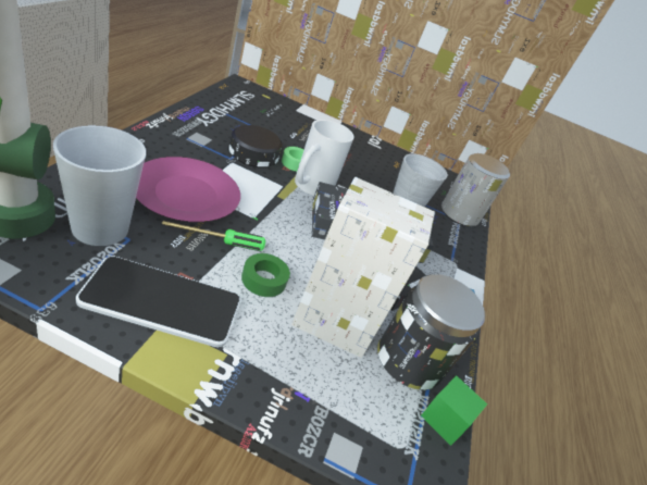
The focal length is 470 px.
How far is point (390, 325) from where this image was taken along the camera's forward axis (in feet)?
1.70

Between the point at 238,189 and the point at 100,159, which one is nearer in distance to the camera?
the point at 100,159

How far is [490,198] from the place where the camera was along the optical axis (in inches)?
31.21

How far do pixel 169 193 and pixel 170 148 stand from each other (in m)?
0.12

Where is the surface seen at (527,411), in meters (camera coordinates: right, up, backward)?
(0.690, -0.572, -1.593)

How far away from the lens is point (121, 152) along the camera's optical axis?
53.7cm

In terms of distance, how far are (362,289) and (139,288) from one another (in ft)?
0.78

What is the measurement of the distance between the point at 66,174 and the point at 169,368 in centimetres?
22.1

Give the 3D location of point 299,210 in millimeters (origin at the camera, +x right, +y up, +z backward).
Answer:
(-37, 49, -712)

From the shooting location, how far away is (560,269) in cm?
237.5

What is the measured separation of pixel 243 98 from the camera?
950 millimetres

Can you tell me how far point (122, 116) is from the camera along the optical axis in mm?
2210

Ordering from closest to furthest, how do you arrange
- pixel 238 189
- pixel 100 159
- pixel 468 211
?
1. pixel 100 159
2. pixel 238 189
3. pixel 468 211

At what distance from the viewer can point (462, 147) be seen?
999 mm

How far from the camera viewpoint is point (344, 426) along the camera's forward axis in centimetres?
46.0

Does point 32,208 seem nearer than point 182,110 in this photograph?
Yes

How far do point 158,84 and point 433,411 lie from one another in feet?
8.37
